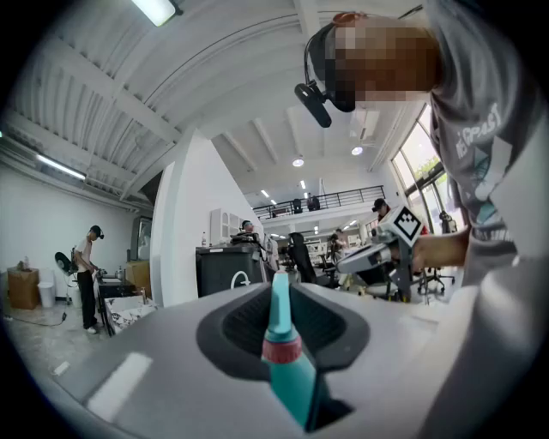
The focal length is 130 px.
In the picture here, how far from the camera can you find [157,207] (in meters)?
1.55

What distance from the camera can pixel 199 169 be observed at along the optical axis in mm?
1250

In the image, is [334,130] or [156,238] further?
[334,130]

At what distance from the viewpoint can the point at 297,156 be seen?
6.77m

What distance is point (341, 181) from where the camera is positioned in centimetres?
645.8

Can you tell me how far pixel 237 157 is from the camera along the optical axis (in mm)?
6548

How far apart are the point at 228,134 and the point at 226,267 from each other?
21.093ft

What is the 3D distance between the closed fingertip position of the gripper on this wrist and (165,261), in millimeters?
1239

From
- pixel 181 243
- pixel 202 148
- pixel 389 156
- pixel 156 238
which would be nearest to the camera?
pixel 181 243

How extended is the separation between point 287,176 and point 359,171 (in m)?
4.10

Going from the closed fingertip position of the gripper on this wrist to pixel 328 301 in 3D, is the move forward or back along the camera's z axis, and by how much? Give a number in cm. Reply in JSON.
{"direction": "back", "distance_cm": 3.9}

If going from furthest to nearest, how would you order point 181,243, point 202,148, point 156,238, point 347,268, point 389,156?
point 389,156, point 156,238, point 202,148, point 181,243, point 347,268

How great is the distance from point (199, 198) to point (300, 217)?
5792mm

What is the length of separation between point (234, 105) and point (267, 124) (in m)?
4.99

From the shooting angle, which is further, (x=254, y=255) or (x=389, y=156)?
(x=389, y=156)

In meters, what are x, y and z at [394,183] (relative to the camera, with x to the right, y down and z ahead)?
(5.605, -1.666, 4.804)

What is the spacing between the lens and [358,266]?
0.22 meters

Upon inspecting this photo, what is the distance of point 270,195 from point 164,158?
641.1 cm

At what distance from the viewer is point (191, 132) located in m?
1.20

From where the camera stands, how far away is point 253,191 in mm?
7341

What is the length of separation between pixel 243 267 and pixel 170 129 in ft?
6.49

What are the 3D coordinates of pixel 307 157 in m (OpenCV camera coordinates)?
(1.741, -3.464, 6.775)

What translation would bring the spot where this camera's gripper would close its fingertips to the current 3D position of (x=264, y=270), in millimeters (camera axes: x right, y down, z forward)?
(-148, 555, 1341)

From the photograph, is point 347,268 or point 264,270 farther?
point 264,270

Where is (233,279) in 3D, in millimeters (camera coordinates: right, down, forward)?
(-284, 402, 791)

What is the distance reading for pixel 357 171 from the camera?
6.29m

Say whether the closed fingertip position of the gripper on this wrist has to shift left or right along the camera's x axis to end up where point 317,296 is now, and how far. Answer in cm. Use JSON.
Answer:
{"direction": "right", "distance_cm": 2.1}
